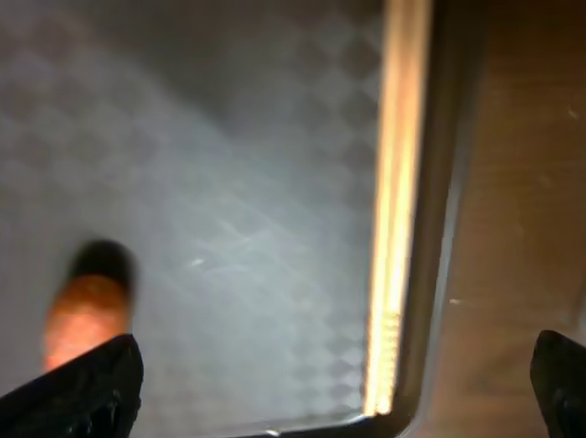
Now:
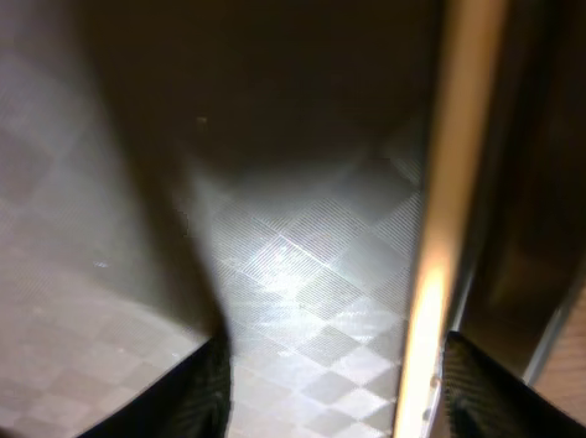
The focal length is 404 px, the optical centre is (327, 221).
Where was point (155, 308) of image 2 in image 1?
[234, 142]
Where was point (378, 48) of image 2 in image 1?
out of view
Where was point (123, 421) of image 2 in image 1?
on the gripper
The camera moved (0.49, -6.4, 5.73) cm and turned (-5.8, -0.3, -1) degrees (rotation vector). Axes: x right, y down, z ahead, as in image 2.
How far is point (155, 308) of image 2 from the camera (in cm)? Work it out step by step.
In image 1: (234, 142)
Lens distortion: small
Without the rotation = (234, 142) rotated by (5.8, 0.3, 1) degrees = (236, 97)
Parallax in y = 97 - 308 = -211 px
Pixels from centre = 97 - 221 = -124 px
Depth = (focal length * move down - pixels from centre * move ahead) / parallax = (404 * (-6.4) - (-124) * 5.73) / (-211) = (-2585.6 - (-710.52)) / (-211) = -1875.08 / (-211) = 8.9 cm
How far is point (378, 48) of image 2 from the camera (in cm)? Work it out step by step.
In image 1: out of view, so can't triangulate
Estimated depth: about 6.2 cm
